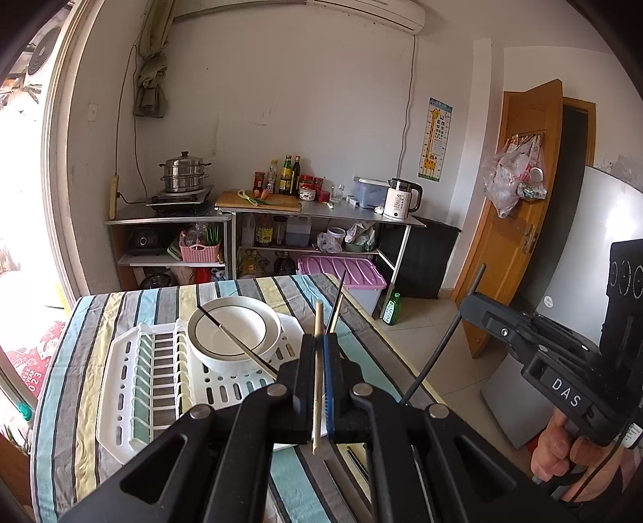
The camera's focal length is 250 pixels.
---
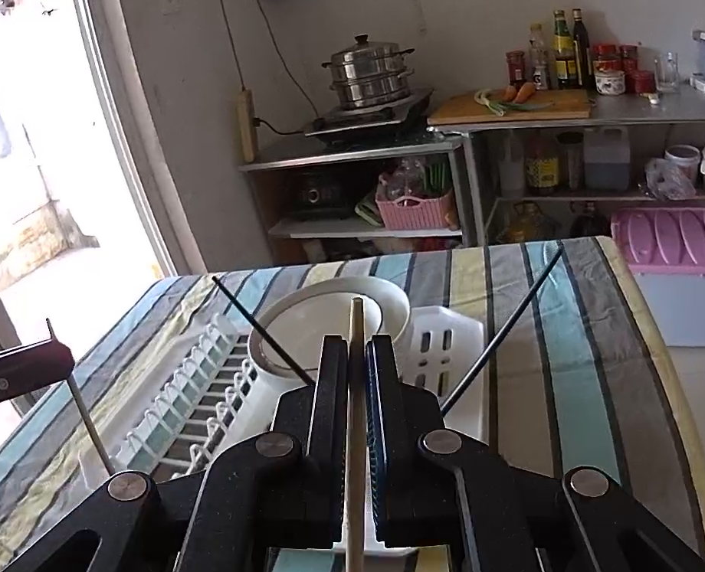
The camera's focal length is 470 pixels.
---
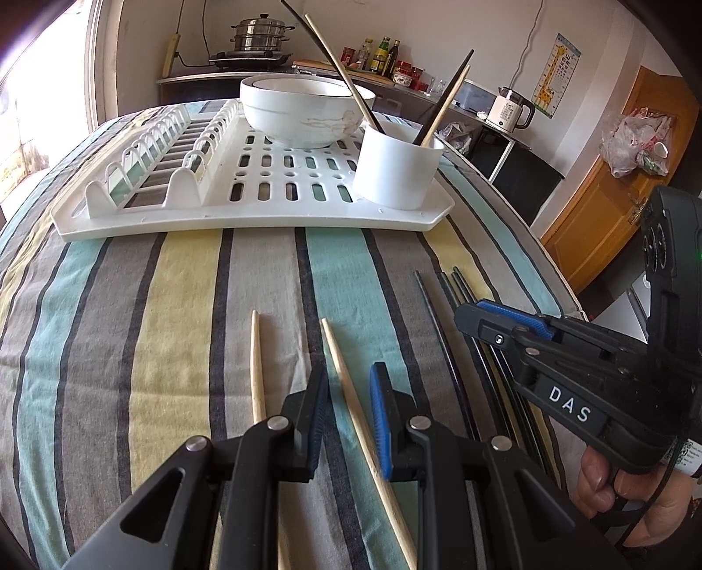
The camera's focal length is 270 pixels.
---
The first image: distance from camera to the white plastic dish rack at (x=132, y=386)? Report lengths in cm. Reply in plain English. About 28 centimeters.
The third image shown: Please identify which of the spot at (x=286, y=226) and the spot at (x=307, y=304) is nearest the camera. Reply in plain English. I'd say the spot at (x=307, y=304).
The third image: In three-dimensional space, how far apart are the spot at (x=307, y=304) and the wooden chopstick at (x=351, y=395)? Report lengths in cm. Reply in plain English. About 6 centimeters apart.
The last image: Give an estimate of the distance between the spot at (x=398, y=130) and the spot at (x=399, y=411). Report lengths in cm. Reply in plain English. 23 centimeters or so.
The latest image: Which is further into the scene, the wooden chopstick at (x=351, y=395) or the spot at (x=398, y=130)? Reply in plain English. My answer is the spot at (x=398, y=130).
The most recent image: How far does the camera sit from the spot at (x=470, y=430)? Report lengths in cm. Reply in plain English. It's 13 centimeters away.
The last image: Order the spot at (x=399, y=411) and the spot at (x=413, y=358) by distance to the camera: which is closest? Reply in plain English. I'd say the spot at (x=399, y=411).
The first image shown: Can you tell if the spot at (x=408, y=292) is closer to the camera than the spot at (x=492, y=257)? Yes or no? no
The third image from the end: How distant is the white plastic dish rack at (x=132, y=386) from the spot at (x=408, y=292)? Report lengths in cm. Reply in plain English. 200 centimeters or so.
